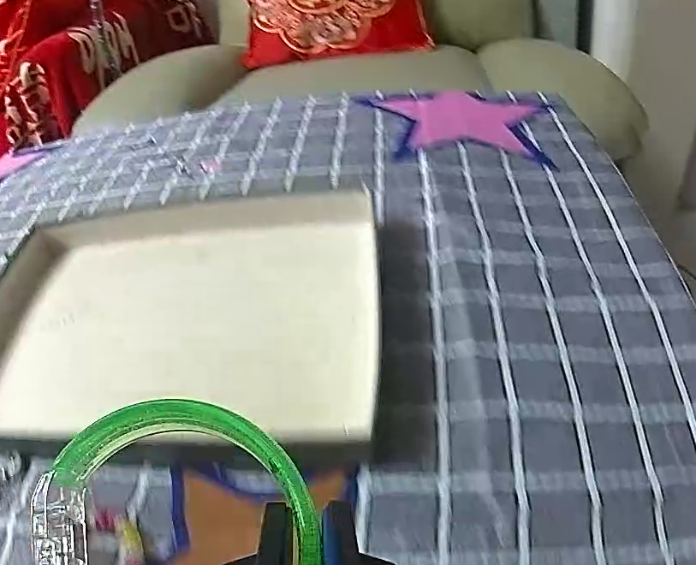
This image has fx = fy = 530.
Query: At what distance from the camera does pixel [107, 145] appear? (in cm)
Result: about 60 centimeters
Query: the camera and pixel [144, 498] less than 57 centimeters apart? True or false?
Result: true
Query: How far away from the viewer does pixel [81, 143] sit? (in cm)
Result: about 63 centimeters
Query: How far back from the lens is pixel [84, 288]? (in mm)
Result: about 382 millimeters
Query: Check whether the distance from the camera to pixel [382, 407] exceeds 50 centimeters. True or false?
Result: false
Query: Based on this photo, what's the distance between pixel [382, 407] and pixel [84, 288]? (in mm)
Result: about 257 millimeters
